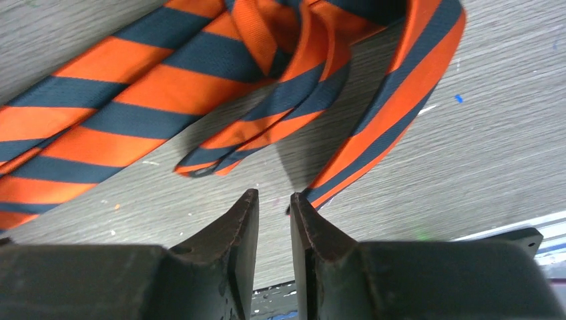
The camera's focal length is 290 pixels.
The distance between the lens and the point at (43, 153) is 15 cm.
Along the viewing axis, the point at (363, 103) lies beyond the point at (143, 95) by 3 cm.
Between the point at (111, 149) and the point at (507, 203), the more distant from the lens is the point at (507, 203).
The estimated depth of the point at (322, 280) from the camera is 5 cm.
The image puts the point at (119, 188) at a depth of 19 cm.
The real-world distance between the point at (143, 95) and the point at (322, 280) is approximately 13 cm.
